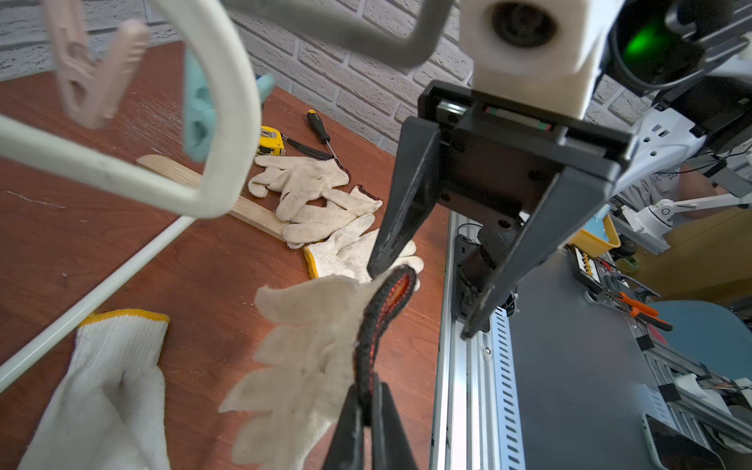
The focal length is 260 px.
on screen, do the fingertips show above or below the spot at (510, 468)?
above
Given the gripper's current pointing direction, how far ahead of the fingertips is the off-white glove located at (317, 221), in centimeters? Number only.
33.3
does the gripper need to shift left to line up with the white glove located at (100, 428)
yes
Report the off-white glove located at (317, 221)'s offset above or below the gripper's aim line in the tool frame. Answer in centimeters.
7.6 down
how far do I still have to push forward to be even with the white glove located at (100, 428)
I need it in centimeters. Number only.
5.8
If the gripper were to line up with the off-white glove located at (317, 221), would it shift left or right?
left
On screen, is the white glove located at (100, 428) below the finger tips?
yes
